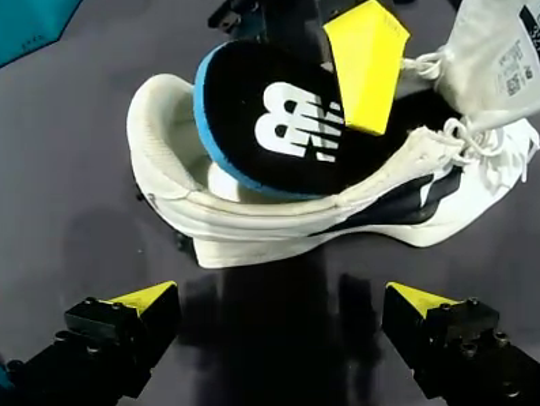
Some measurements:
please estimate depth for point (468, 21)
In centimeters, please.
Approx. 9.6 centimeters.

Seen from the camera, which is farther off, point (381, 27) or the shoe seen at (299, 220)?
The shoe seen at (299, 220).

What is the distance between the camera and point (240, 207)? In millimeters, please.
Approx. 117 millimeters.

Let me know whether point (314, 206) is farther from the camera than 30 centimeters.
No.

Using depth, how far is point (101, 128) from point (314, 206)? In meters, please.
Approx. 0.217 meters.

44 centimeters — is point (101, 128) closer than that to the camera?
Yes.

